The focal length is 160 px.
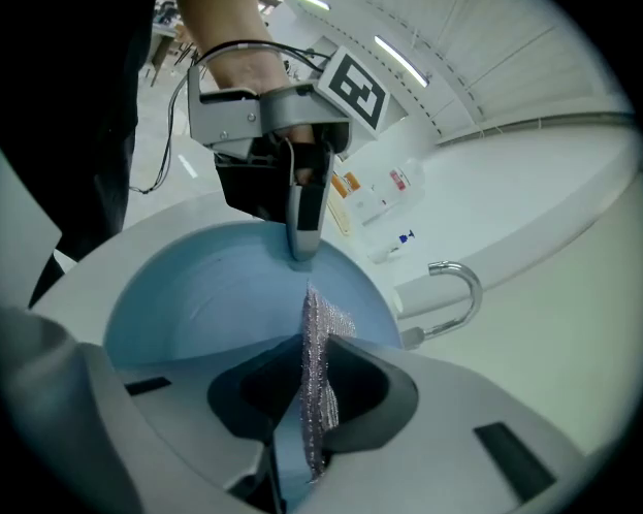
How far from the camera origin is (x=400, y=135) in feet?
9.213

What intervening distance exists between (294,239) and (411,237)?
57.9cm

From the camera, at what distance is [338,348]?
0.296ft

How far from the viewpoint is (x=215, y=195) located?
0.625ft

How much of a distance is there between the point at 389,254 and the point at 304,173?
59.3 cm

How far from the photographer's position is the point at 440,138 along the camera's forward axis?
8.113ft

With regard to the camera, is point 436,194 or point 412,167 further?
point 412,167

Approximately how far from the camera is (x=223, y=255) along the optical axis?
110 mm

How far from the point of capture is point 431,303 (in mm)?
509

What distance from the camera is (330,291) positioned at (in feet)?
0.545

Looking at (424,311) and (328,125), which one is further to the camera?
(424,311)

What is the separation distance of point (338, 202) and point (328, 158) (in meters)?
0.510

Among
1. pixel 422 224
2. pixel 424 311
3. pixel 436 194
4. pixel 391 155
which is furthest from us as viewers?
pixel 391 155

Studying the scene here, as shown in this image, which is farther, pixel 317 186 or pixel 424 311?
pixel 424 311

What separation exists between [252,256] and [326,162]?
9.8 centimetres

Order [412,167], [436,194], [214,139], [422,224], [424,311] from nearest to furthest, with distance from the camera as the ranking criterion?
1. [214,139]
2. [424,311]
3. [422,224]
4. [436,194]
5. [412,167]

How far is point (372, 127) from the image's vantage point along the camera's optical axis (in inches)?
3.97

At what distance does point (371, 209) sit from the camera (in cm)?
135.9

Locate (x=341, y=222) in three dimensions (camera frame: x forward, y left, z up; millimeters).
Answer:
(561, -72, 126)

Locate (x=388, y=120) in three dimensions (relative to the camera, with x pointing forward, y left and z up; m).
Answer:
(2.759, -1.554, 3.136)

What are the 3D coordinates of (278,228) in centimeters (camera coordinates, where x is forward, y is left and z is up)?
(14.2, 4.0, 2.7)

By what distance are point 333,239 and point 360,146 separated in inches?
149.52

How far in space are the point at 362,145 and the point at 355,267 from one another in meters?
4.094
